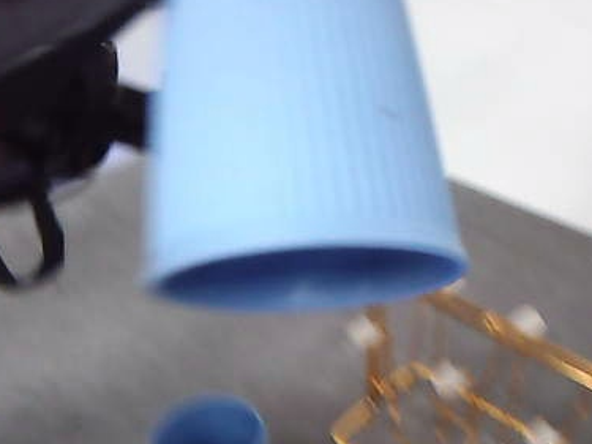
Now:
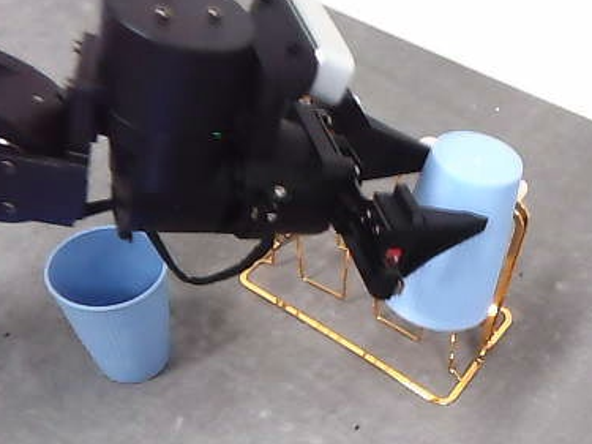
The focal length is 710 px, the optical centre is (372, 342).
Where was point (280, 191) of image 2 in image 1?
moved
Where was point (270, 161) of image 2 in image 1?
moved
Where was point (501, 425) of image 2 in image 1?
out of view
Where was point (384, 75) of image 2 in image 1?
[481, 230]
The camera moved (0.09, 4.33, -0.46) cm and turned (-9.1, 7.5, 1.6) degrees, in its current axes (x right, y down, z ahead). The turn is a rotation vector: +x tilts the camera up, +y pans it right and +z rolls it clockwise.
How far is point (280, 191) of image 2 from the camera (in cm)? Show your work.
Same point in image 1: it moved, so can't triangulate
Depth: about 34.4 cm
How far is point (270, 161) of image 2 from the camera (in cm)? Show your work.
Same point in image 1: it moved, so can't triangulate
Depth: about 33.5 cm
